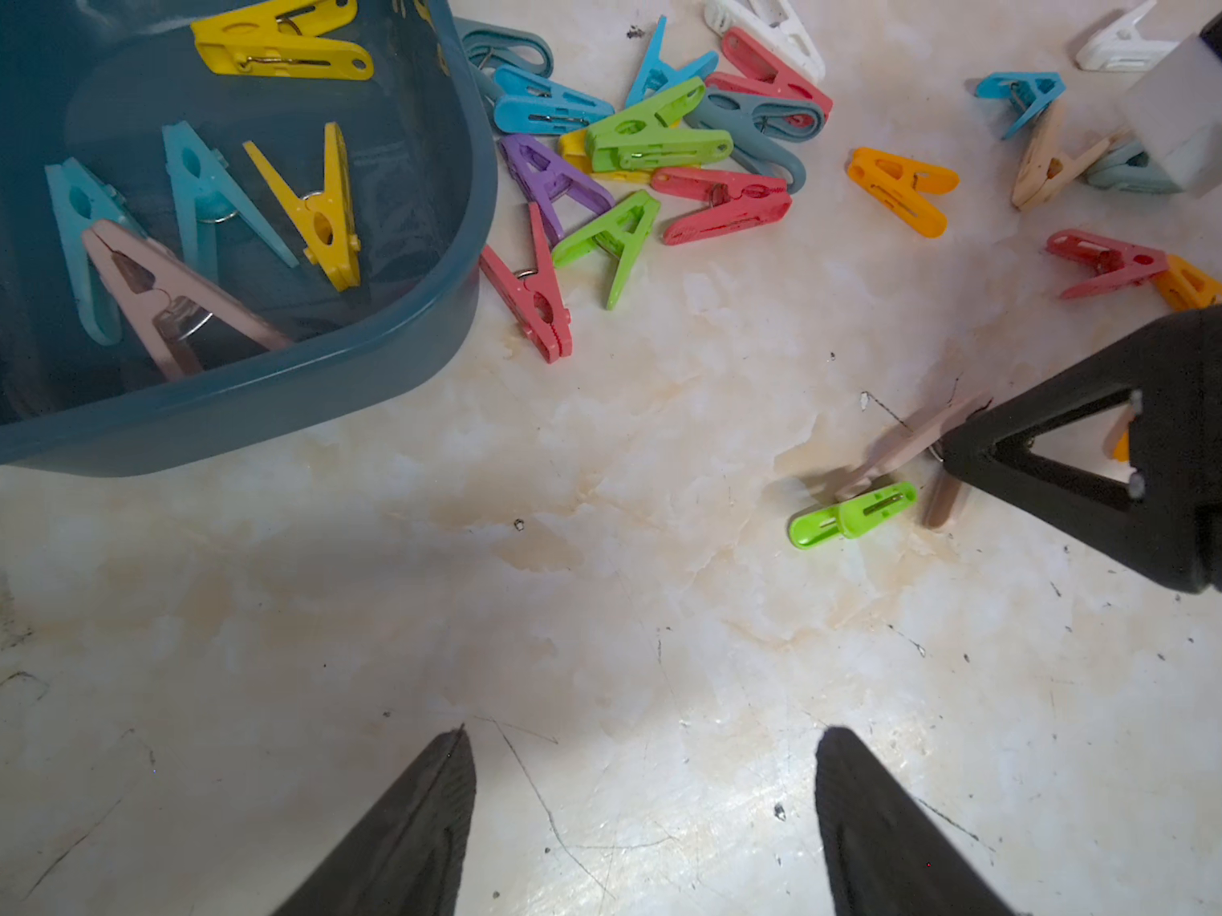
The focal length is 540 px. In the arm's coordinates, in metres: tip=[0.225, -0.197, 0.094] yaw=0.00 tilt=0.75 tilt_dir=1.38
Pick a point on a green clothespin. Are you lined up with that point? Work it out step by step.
Green clothespin: at (847, 519)
Going straight down, the gripper lands at: (589, 702)
Gap right in the picture ≈ 0.092 m
Gap up in the picture ≈ 0.057 m
Picture right, in the arm's axes = (cos(yaw), sin(yaw)) = (cos(0.00), sin(0.00)) = (1.000, 0.000)
Picture up, in the arm's axes = (-sin(yaw), cos(yaw)) = (0.000, 1.000)
Move = gap right × picture right + gap up × picture up = 0.092 × (1.000, 0.000) + 0.057 × (0.000, 1.000) = (0.092, 0.057) m
Goal = tip + move = (0.225, -0.197) + (0.092, 0.057) = (0.317, -0.140) m
Distance to move = √(0.092² + 0.057²) = 0.108 m
Lined up (within 0.02 m)? 0.108 ≥ 0.02, so no
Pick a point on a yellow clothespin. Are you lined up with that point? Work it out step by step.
Yellow clothespin: at (322, 215)
Going straight down, the gripper lands at: (589, 702)
Gap right in the picture ≈ -0.093 m
Gap up in the picture ≈ 0.146 m
Picture right, in the arm's axes = (cos(yaw), sin(yaw)) = (cos(0.00), sin(0.00)) = (1.000, 0.000)
Picture up, in the arm's axes = (-sin(yaw), cos(yaw)) = (0.000, 1.000)
Move = gap right × picture right + gap up × picture up = -0.093 × (1.000, 0.000) + 0.146 × (0.000, 1.000) = (-0.093, 0.146) m
Goal = tip + move = (0.225, -0.197) + (-0.093, 0.146) = (0.132, -0.051) m
Distance to move = √((-0.093)² + 0.146²) = 0.173 m
Lined up (within 0.02 m)? 0.173 ≥ 0.02, so no
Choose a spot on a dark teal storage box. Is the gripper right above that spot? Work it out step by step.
Dark teal storage box: at (2, 88)
Going straight down, the gripper lands at: (589, 702)
Gap right in the picture ≈ -0.197 m
Gap up in the picture ≈ 0.182 m
Picture right, in the arm's axes = (cos(yaw), sin(yaw)) = (cos(0.00), sin(0.00)) = (1.000, 0.000)
Picture up, in the arm's axes = (-sin(yaw), cos(yaw)) = (0.000, 1.000)
Move = gap right × picture right + gap up × picture up = -0.197 × (1.000, 0.000) + 0.182 × (0.000, 1.000) = (-0.197, 0.182) m
Goal = tip + move = (0.225, -0.197) + (-0.197, 0.182) = (0.028, -0.015) m
Distance to move = √((-0.197)² + 0.182²) = 0.268 m
Lined up (within 0.02 m)? 0.268 ≥ 0.02, so no
